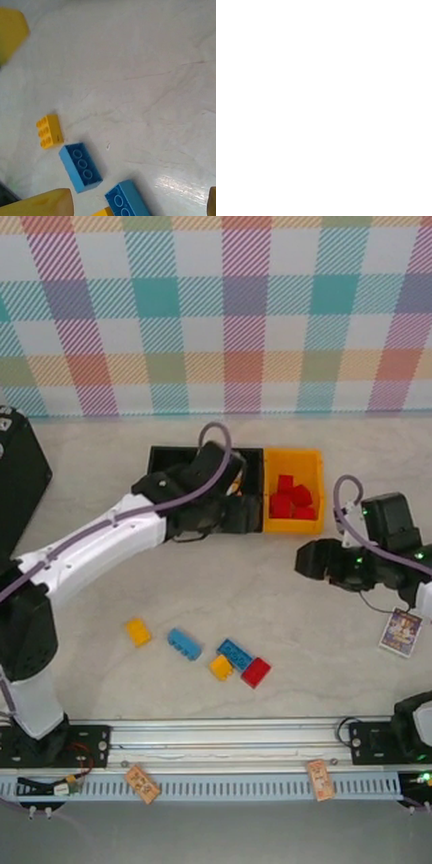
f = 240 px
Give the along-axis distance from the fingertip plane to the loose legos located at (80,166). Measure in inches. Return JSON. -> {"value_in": 7.2}
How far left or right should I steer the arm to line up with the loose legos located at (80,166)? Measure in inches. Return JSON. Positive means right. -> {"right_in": -2.9}
